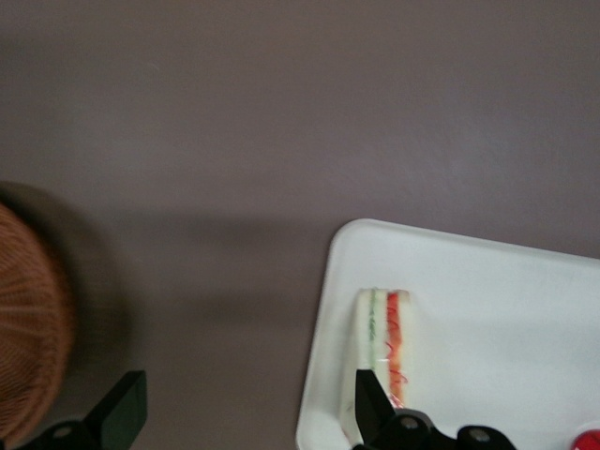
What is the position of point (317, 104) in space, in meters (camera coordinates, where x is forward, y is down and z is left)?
(0.354, -0.122, -0.014)

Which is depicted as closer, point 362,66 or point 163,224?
point 362,66

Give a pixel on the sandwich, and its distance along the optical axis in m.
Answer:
[384, 338], 0.360 m

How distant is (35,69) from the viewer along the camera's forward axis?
0.371 m

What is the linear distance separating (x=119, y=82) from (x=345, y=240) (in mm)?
279

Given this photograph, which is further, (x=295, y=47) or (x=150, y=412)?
(x=150, y=412)

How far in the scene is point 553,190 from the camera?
1.127 feet

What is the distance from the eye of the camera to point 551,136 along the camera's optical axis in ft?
1.115

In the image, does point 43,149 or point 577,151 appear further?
point 43,149

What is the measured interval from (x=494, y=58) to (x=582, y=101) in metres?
0.090

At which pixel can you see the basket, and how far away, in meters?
(33, 323), 0.366 meters

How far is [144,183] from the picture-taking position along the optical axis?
1.222ft

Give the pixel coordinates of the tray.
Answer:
[487,320]

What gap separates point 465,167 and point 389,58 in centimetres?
12.7

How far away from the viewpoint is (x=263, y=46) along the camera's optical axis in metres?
0.354

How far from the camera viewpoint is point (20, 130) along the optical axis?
377mm

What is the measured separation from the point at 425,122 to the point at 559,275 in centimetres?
19.7

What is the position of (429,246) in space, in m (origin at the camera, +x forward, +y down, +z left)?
(0.356, 0.016, -0.125)

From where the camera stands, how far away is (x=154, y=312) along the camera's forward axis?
0.383 meters

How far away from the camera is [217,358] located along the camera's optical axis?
382 millimetres
